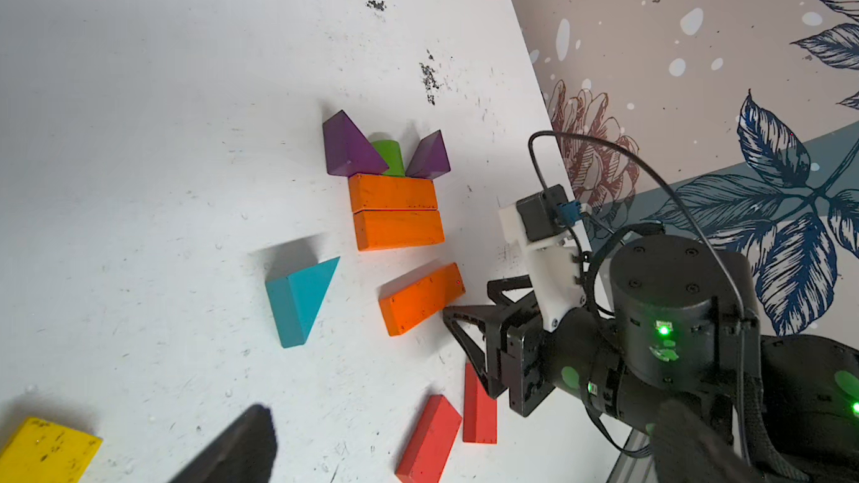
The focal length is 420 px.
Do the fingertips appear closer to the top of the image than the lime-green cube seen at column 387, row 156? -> no
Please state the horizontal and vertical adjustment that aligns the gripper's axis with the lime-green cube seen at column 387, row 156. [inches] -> left by 2.6in, down by 2.3in
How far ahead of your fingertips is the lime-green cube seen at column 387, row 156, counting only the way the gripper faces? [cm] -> 28.1cm
